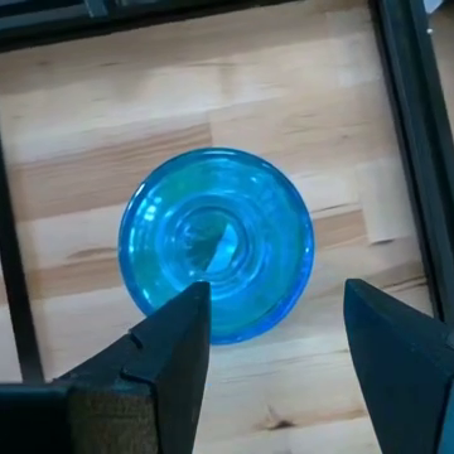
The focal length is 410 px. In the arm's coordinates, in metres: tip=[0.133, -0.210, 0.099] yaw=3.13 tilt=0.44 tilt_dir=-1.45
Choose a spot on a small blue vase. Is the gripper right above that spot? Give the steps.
Small blue vase: pixel (216, 246)
Going straight down, the gripper lands at: (276, 287)
Offset right in the picture ≈ -0.021 m
Offset up in the picture ≈ 0.014 m
Picture right, in the arm's axes = (cos(yaw), sin(yaw)) = (cos(3.13), sin(3.13)) = (-1.000, 0.012)
Picture up, in the arm's axes = (-sin(yaw), cos(yaw)) = (-0.012, -1.000)
Move = offset right × picture right + offset up × picture up = -0.021 × (-1.000, 0.012) + 0.014 × (-0.012, -1.000) = (0.021, -0.014) m
Goal = tip + move = (0.133, -0.210) + (0.021, -0.014) = (0.154, -0.224) m
Length of the move = √(0.021² + (-0.014)²) = 0.025 m
Lined up (within 0.02 m)? 0.025 ≥ 0.02, so no
